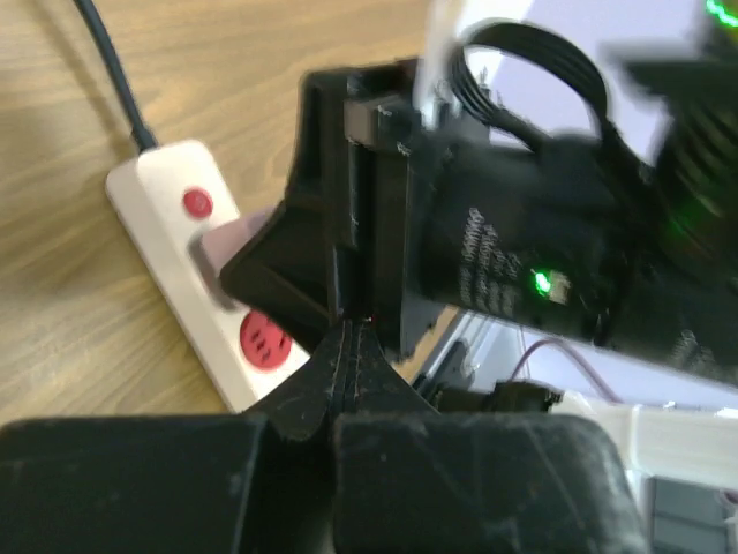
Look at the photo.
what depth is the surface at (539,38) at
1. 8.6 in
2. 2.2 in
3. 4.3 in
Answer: 3. 4.3 in
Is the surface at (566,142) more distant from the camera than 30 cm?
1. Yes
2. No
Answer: 2. No
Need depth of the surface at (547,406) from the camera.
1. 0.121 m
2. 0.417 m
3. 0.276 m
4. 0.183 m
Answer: 2. 0.417 m
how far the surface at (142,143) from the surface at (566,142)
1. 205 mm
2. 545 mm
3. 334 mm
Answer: 1. 205 mm
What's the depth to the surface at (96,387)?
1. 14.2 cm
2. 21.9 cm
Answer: 2. 21.9 cm
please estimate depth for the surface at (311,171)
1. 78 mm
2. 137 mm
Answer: 2. 137 mm
